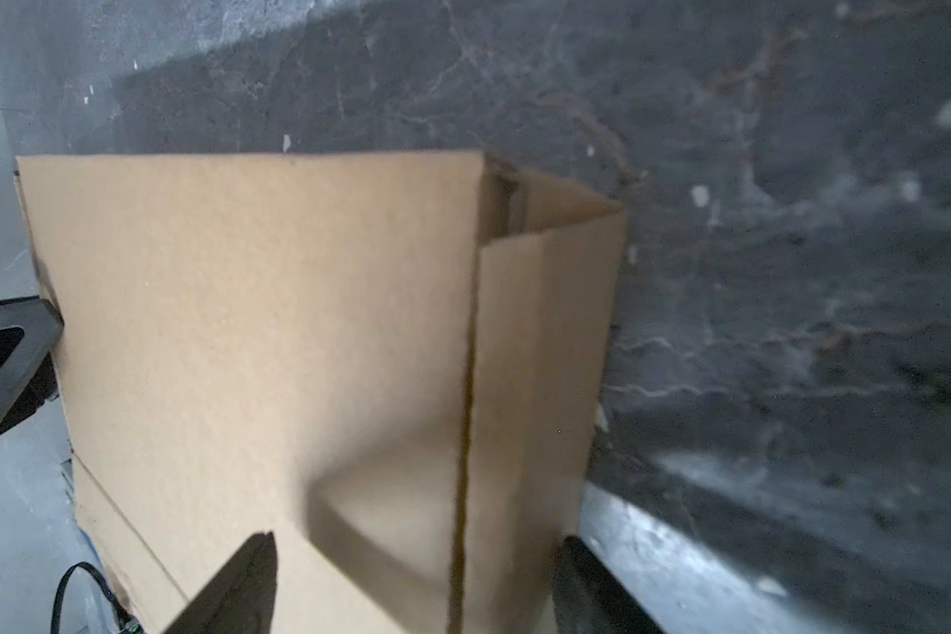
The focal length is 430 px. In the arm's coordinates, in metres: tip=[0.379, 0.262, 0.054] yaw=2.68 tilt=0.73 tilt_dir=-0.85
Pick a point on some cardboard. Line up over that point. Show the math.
Cardboard: pixel (328, 354)
Where the gripper would land: (407, 557)
Gap right in the image ≈ -0.015 m
Gap up in the image ≈ 0.042 m
Image right, in the arm's axes = (cos(yaw), sin(yaw)) = (cos(2.68), sin(2.68)) = (-0.895, 0.445)
Image up, in the arm's axes = (-sin(yaw), cos(yaw)) = (-0.445, -0.895)
Move = gap right × image right + gap up × image up = -0.015 × (-0.895, 0.445) + 0.042 × (-0.445, -0.895) = (-0.005, -0.044) m
New position = tip + move = (0.379, 0.262) + (-0.005, -0.044) = (0.374, 0.218) m
Distance to move = √((-0.005)² + (-0.044)²) = 0.044 m
Already lined up (within 0.02 m)? 0.044 ≥ 0.02, so no
